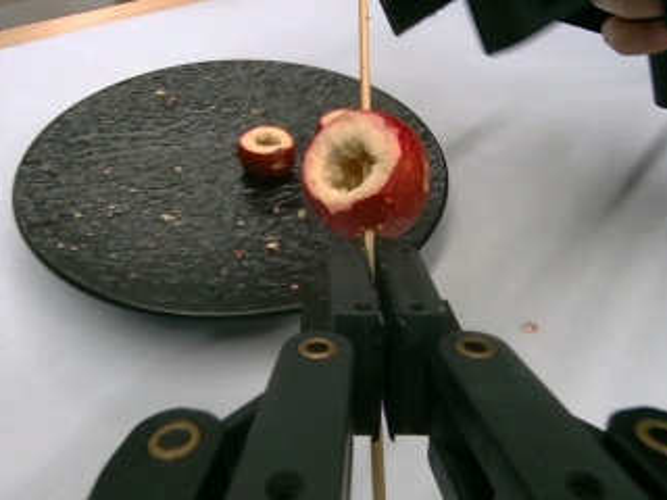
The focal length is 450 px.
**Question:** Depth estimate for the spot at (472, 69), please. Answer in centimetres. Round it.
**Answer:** 37

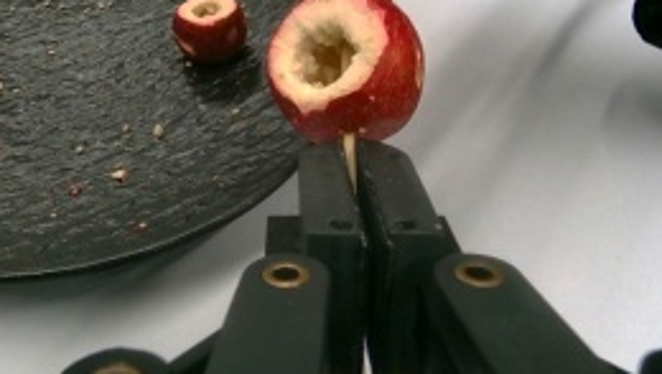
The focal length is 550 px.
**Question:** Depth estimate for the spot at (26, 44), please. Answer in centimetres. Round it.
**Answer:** 23

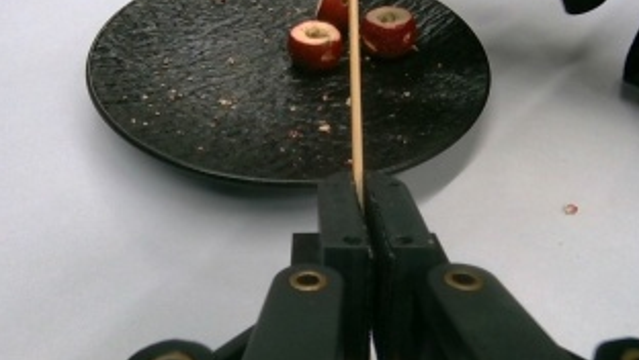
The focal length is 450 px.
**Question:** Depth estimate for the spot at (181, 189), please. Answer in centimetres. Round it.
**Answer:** 20

